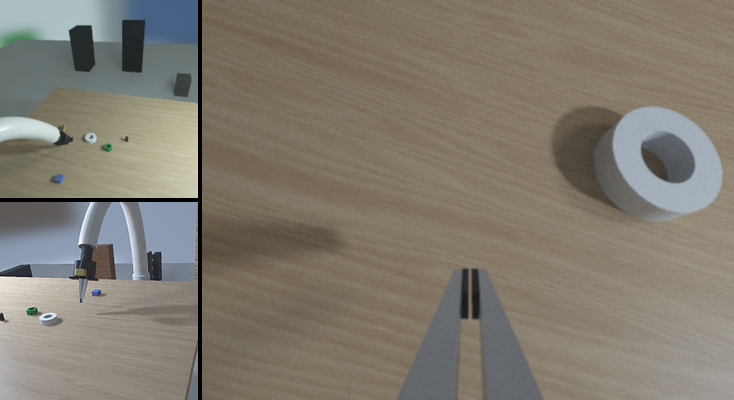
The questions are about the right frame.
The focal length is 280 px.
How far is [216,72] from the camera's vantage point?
0.157 m

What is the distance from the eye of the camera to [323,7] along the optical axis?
180mm

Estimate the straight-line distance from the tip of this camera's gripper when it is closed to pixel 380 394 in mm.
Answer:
70

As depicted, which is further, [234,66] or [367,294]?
[234,66]

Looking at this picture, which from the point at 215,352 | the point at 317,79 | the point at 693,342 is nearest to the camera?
the point at 215,352

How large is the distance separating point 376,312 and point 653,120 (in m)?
0.180

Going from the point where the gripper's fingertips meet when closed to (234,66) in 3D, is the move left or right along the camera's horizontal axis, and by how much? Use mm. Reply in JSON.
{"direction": "left", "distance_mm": 134}

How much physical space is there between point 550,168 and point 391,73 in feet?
0.367

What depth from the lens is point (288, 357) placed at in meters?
0.119

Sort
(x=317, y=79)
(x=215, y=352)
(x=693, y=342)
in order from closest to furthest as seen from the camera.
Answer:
(x=215, y=352) < (x=693, y=342) < (x=317, y=79)

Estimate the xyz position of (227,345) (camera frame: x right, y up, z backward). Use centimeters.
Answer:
(-10.1, -6.1, -11.8)

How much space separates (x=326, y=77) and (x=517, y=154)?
0.397 feet

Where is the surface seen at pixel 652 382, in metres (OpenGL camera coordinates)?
(0.088, -0.087, -0.134)

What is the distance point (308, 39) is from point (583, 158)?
18.2 cm

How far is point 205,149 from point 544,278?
18.4 cm

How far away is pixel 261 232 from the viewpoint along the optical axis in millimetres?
133

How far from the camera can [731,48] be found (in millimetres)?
216

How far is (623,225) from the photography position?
158 mm

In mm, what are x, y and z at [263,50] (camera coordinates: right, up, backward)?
(-120, 88, -165)

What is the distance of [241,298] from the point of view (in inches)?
4.88

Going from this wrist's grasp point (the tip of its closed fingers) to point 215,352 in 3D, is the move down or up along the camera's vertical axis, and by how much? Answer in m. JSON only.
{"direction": "down", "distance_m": 0.035}

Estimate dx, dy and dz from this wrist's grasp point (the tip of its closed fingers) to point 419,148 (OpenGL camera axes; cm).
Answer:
(-2.8, 5.7, -5.9)

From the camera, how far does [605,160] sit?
157 mm

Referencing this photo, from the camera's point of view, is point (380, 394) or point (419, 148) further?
point (419, 148)

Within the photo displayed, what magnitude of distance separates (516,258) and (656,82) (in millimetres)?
163

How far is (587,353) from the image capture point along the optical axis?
135 millimetres

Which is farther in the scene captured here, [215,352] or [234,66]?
[234,66]
